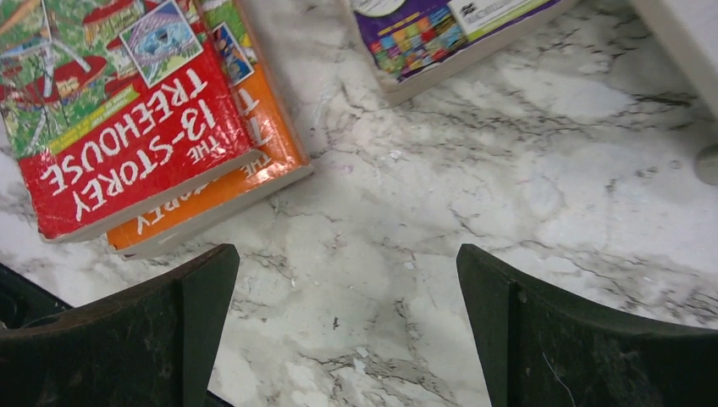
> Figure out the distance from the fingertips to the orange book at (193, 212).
117mm
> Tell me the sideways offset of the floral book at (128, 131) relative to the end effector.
125mm to the left
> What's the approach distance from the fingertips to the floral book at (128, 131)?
85mm
